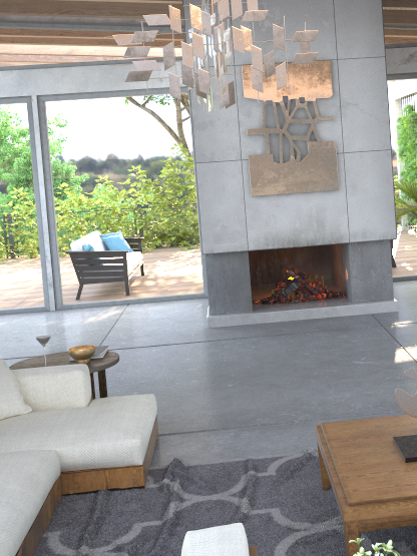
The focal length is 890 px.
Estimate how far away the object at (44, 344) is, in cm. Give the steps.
Opposite edges: (38, 336), (46, 365)
True span ≈ 19.9 cm
Apparent span = √((46 - 38)² + (365 - 336)²) = 30 px
Distance from the camera = focal length · true span / apparent span = 890 · 19.9 / 30 = 590.4 cm
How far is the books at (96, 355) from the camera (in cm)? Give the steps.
Opposite edges: (70, 359), (109, 348)
True span ≈ 28.1 cm
Apparent span = √((109 - 70)² + (359 - 348)²) = 41 px
Distance from the camera = focal length · true span / apparent span = 890 · 28.1 / 41 = 610.0 cm
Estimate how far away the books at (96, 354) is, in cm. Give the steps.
Opposite edges: (72, 347), (108, 345)
True span ≈ 24.9 cm
Apparent span = √((108 - 72)² + (347 - 345)²) = 36 px
Distance from the camera = focal length · true span / apparent span = 890 · 24.9 / 36 = 615.6 cm
